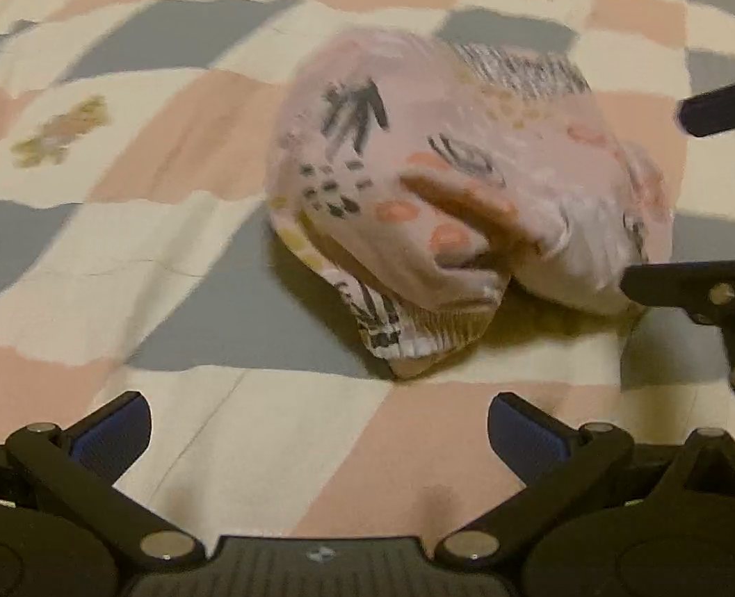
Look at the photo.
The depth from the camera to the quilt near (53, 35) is 37.2 cm.
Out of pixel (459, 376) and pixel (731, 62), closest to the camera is pixel (459, 376).
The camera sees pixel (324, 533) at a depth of 20.8 cm.
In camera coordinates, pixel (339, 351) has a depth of 24.6 cm.
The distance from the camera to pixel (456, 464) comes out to 22.9 cm.
